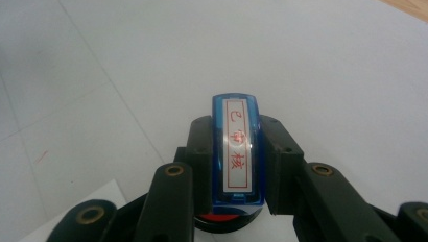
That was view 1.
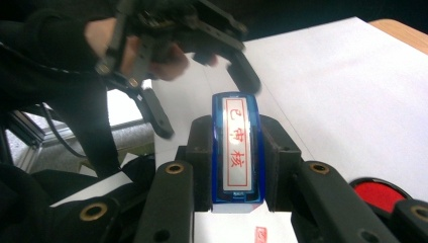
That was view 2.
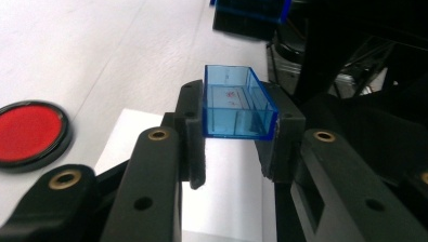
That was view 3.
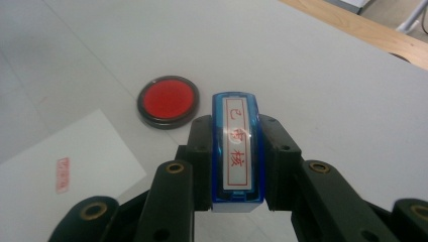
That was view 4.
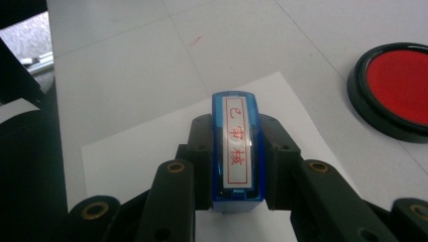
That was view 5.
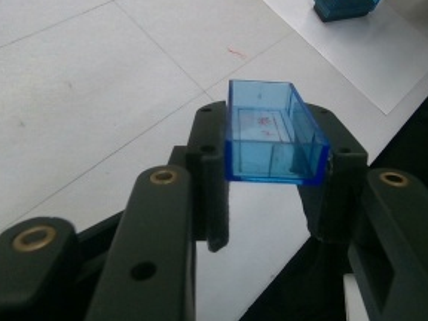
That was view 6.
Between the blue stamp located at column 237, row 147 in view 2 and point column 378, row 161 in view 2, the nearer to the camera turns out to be the blue stamp located at column 237, row 147 in view 2.
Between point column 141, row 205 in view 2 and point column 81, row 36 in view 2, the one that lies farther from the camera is point column 81, row 36 in view 2.
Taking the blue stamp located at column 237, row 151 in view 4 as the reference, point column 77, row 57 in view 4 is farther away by 215 millimetres.
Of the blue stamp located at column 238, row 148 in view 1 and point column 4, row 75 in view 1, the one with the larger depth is point column 4, row 75 in view 1.
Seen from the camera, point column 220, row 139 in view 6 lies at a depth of 94 millimetres.
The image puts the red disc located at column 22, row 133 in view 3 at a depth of 195 millimetres.
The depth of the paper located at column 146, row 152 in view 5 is 143 millimetres.
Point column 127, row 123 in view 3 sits 233 millimetres from the camera.
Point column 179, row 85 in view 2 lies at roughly 415 millimetres from the camera.
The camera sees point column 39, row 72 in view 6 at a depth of 193 millimetres.
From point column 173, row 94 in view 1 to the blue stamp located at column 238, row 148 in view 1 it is 140 millimetres.
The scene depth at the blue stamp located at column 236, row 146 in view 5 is 87 millimetres.
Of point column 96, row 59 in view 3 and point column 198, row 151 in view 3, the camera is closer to point column 198, row 151 in view 3.
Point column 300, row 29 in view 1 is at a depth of 246 millimetres.
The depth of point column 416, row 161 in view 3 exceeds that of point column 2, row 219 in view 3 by 88 millimetres.
